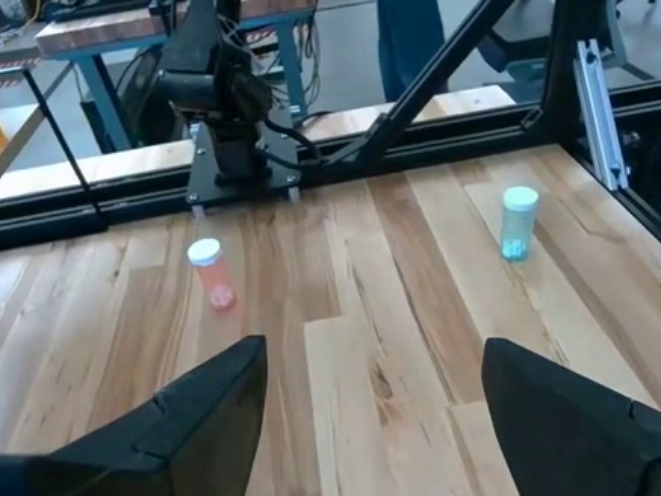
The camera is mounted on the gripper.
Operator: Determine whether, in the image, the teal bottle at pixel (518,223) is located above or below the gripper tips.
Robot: Above.
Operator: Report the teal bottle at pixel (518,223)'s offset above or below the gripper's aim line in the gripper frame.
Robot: 3.9cm down.
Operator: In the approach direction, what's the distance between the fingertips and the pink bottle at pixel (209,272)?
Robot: About 27.5cm.
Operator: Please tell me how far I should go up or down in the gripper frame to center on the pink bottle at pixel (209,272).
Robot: 7.6cm down.
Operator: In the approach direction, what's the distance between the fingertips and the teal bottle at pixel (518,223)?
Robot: About 29.3cm.
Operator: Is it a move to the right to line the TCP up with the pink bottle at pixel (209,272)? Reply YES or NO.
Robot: NO.
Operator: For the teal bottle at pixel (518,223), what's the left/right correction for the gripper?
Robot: 13.3cm right.
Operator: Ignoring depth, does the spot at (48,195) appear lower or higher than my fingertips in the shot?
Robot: Higher.
